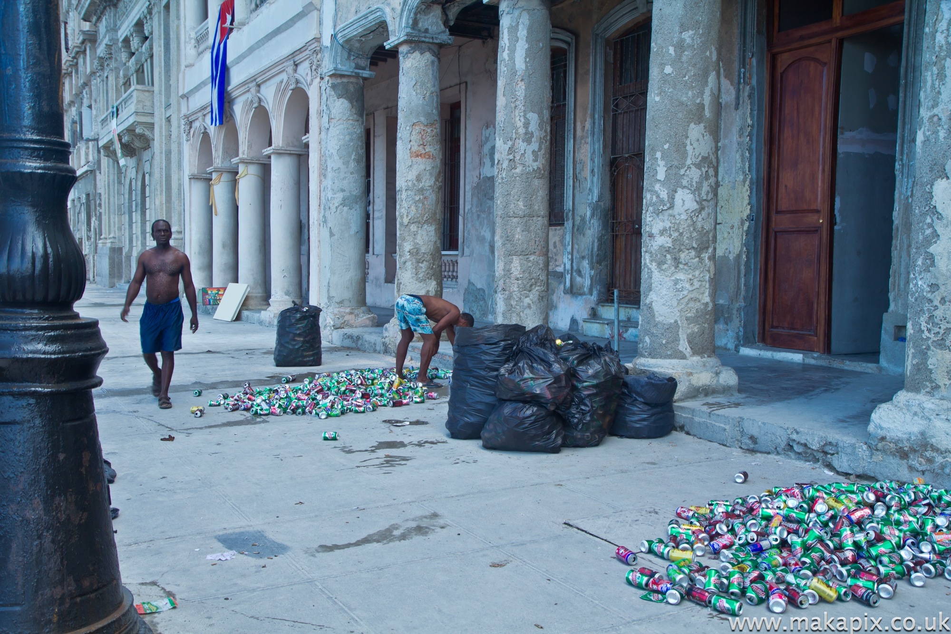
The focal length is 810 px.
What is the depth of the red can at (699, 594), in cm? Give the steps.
Edge pixels: (686, 590), (711, 601)
Actual size ≈ 11.0 cm
Size in the image = √((711 − 686)² + (601 − 590)²) = 27 px
Depth = focal length × actual size ÷ size in the image = 810 × 11.0 ÷ 27 = 330.0 cm
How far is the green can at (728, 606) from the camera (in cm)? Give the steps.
Edge pixels: (710, 600), (742, 610)
Actual size ≈ 12.5 cm
Size in the image = √((742 − 710)² + (610 − 600)²) = 34 px
Depth = focal length × actual size ÷ size in the image = 810 × 12.5 ÷ 34 = 297.8 cm
